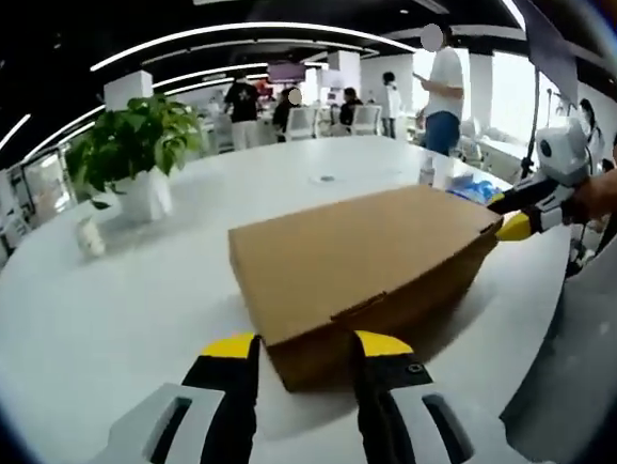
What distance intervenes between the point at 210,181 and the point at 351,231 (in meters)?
0.598

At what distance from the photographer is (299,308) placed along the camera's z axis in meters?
0.130

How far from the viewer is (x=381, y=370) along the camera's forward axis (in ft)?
0.233

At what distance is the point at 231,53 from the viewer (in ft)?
14.372

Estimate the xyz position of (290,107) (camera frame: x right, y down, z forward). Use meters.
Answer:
(-0.219, -1.562, 2.538)

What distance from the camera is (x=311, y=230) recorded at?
210 mm

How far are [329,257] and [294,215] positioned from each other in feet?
0.258

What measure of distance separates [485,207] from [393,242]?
16.6cm

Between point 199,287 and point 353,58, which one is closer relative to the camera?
point 199,287

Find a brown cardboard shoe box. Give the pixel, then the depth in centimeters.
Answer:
(364, 262), 16.5 centimeters

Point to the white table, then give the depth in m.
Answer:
(117,299), 0.253 m

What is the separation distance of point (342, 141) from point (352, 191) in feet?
2.064

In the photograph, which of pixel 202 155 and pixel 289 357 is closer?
pixel 289 357

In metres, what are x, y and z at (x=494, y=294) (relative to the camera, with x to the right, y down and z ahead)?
(0.269, 0.089, 0.235)

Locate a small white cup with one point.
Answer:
(90, 236)

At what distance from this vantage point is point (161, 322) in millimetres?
230

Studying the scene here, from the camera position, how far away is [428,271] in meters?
0.151

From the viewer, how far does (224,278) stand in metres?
0.300

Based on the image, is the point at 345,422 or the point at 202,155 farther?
the point at 202,155

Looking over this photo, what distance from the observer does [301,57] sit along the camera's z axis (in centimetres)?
540.7

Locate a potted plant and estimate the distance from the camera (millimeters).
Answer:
(136, 156), 347 millimeters
